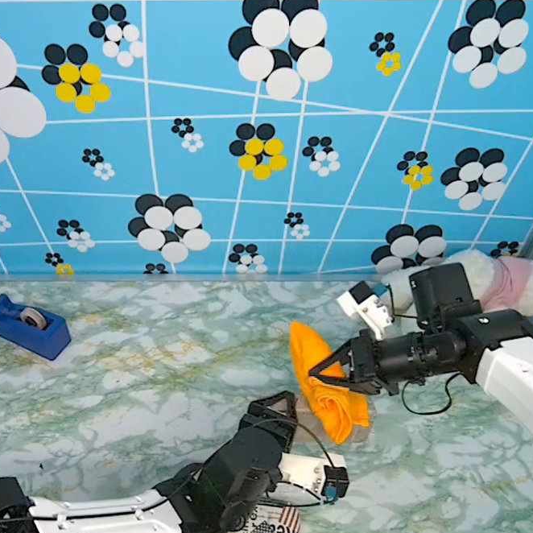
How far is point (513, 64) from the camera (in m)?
0.923
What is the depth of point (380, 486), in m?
0.941
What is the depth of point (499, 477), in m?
0.947
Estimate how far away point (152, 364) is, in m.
1.090
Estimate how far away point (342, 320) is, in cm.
116.9
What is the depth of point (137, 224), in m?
1.172
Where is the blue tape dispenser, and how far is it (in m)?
(43, 334), 1.071 m
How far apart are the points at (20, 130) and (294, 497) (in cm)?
76.5
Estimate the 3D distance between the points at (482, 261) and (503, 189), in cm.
14.1
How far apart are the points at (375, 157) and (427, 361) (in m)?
0.496
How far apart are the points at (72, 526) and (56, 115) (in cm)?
73.7
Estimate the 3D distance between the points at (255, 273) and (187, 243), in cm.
16.7
